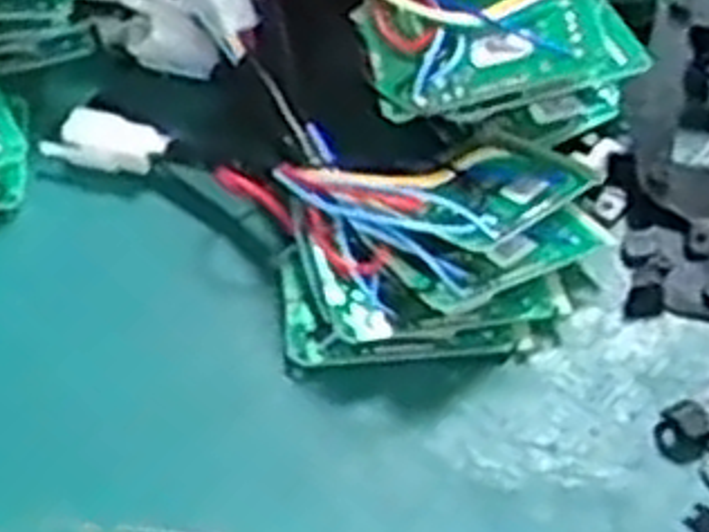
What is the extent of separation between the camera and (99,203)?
1.686 ft

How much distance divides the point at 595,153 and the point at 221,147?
14.1 cm

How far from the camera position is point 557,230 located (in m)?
0.484

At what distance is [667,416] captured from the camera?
18.34 inches

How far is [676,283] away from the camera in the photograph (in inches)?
19.54

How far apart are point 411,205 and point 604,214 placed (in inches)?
3.77

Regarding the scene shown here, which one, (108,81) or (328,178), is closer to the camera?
(328,178)

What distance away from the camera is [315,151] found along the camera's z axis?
49.3 cm

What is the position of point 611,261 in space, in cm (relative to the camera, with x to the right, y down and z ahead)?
(9.2, -0.2, 50.6)

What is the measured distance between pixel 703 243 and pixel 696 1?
89 mm

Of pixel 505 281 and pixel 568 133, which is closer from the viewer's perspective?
pixel 505 281

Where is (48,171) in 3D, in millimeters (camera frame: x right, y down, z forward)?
(-109, -34, 518)

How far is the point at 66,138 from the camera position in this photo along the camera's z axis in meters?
0.512

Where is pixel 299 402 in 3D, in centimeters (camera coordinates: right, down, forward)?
(-1.8, 4.6, 48.3)

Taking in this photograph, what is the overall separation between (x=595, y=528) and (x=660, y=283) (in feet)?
0.310

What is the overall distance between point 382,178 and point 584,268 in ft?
0.287

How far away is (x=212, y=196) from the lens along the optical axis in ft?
1.682

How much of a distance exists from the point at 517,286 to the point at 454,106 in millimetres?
62

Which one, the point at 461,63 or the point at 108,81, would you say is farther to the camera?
the point at 108,81

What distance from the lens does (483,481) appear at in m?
0.457

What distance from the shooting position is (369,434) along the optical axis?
0.477 meters
